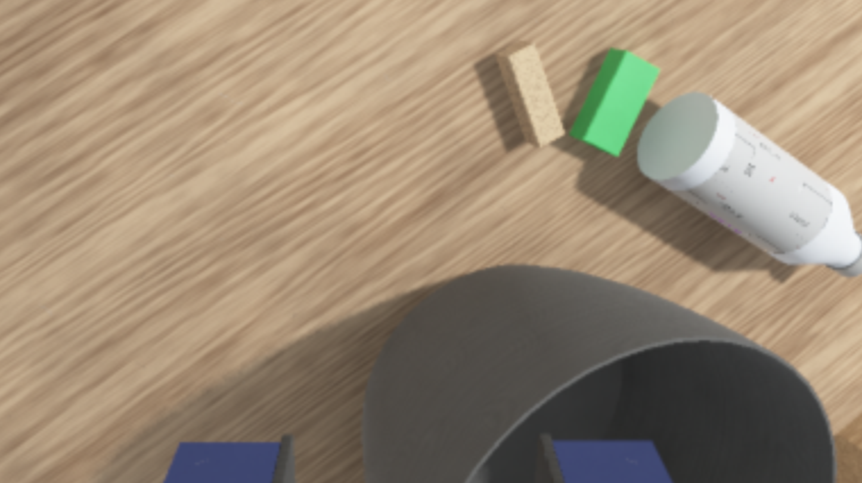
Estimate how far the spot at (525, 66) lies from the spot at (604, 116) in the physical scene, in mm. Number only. 61
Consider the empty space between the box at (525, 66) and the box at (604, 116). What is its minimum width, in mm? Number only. 13
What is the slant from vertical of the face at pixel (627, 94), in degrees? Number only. 90
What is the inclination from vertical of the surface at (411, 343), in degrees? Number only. 13
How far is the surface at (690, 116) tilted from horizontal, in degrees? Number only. 90
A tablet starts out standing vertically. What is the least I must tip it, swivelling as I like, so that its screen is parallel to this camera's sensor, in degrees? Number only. 61
